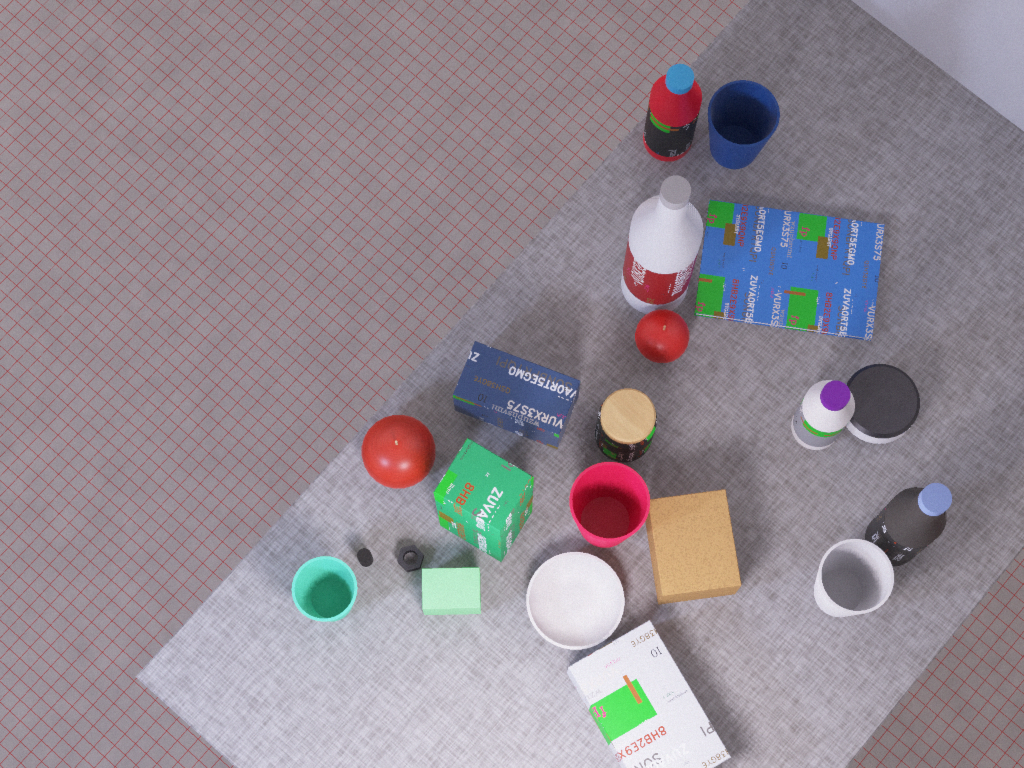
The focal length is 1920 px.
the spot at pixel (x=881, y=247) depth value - 2.18 m
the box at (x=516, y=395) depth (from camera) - 2.07 m
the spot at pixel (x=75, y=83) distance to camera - 3.10 m
